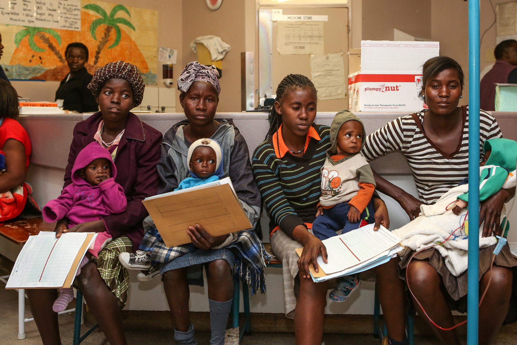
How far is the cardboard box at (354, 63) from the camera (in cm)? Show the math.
Opposite edges: (354, 48), (354, 72)
Real size ≈ 14.4 cm
Size in pixels = 72 - 48 = 24 px
Focal length ≈ 440 px
Depth = focal length * real size / size in pixels = 440 * 14.4 / 24 = 264.0 cm
